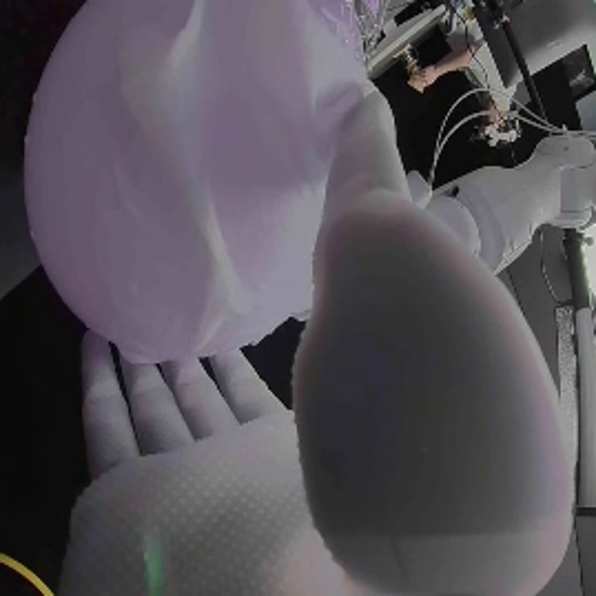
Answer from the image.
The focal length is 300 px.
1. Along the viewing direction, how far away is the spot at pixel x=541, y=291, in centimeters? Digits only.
161.5
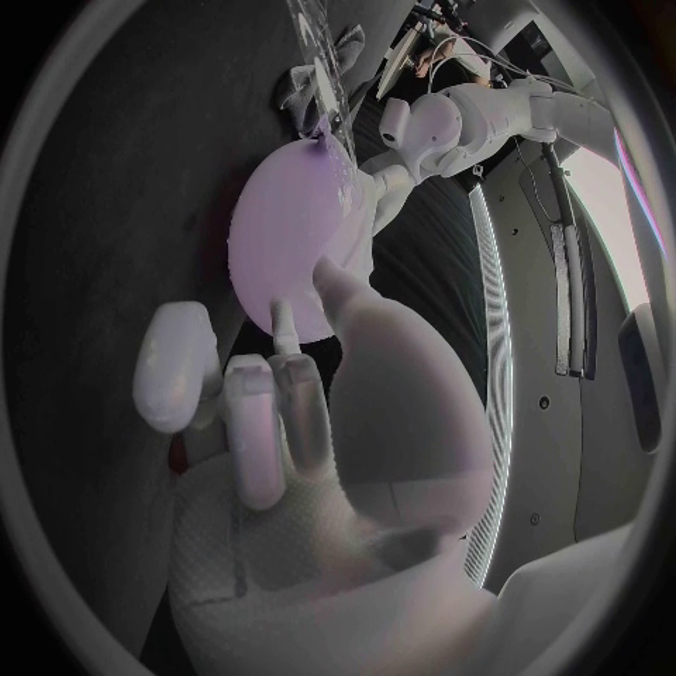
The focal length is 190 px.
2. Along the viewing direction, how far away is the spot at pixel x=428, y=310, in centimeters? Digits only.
102.4
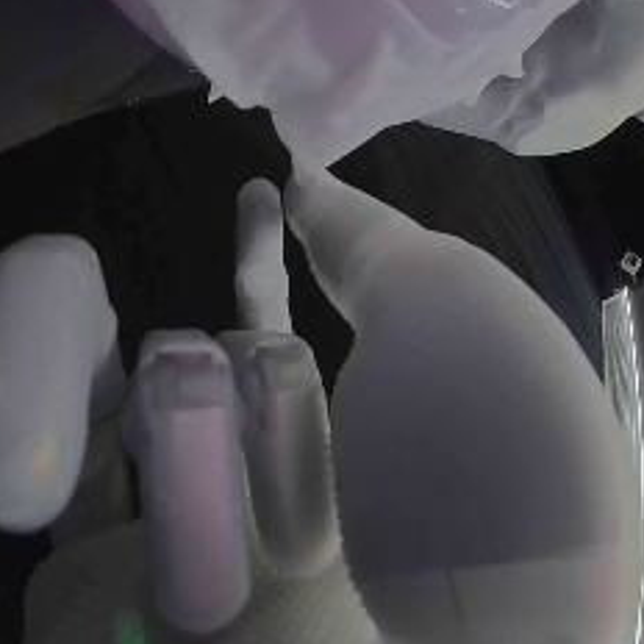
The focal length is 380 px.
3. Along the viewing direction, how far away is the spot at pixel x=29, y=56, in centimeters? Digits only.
12.7
